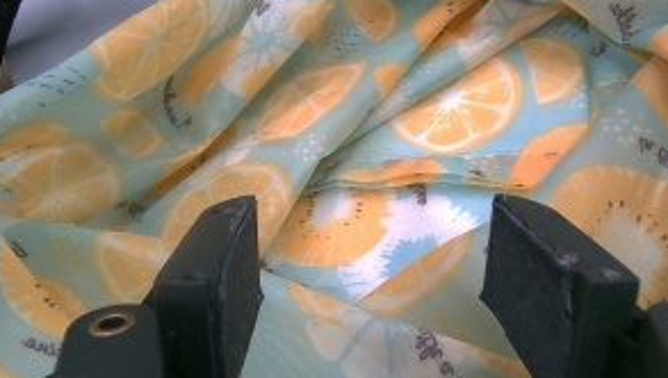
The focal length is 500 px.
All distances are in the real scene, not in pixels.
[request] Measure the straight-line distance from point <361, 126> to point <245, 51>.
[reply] Around 2.1 in, point to point.
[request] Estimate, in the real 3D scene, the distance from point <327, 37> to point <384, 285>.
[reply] Approximately 4.6 in.
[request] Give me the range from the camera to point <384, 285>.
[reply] Close to 5.3 in.
